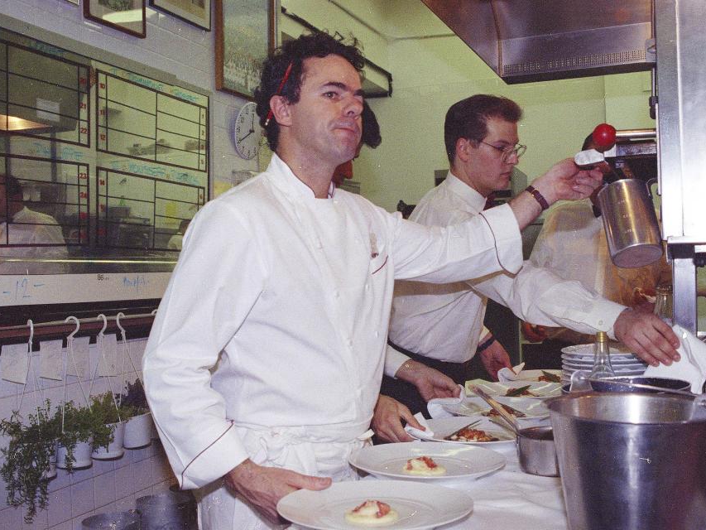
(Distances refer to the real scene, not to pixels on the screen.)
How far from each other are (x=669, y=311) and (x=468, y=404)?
2.04ft

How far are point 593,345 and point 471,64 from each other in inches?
206

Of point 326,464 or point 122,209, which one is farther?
point 122,209

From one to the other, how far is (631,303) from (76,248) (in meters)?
2.66

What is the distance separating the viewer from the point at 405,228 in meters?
2.18

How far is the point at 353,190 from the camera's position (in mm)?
6289

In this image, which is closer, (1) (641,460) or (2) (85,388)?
(1) (641,460)

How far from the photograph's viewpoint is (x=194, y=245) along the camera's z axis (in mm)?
1630

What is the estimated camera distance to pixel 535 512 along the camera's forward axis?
1.23 metres

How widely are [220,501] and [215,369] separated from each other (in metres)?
0.32

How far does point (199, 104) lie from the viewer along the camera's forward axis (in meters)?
3.85

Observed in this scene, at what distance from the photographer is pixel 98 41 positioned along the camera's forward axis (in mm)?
3178

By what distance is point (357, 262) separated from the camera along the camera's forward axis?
192cm

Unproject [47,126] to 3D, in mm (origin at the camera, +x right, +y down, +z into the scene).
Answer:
(-1187, -539, 2854)

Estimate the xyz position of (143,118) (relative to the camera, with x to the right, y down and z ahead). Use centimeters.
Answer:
(-98, -69, 342)

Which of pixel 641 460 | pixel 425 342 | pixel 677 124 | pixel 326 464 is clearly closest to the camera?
pixel 641 460

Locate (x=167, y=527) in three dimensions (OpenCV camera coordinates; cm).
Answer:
(-77, 109, 304)

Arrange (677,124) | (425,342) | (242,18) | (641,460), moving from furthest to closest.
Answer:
(242,18) > (425,342) > (677,124) > (641,460)

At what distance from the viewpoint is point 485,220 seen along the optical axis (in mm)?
2095

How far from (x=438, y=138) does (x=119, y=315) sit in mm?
3919

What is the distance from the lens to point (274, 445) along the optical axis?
165 centimetres

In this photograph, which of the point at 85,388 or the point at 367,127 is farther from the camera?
the point at 85,388

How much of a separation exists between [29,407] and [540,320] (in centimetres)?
195
